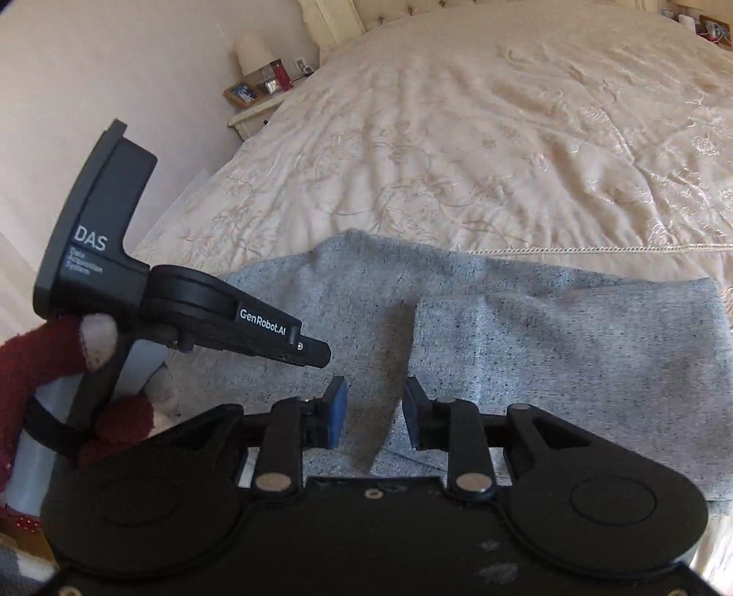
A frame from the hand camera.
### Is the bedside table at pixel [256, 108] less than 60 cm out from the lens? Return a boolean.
false

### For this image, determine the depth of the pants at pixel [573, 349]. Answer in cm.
The pants at pixel [573, 349] sit about 21.6 cm away.

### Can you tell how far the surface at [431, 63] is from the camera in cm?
Maybe 78.8 cm.

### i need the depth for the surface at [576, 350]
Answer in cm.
Its depth is about 21.5 cm.

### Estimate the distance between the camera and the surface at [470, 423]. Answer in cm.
Looks like 8.2 cm.

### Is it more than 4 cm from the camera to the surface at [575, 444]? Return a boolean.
true

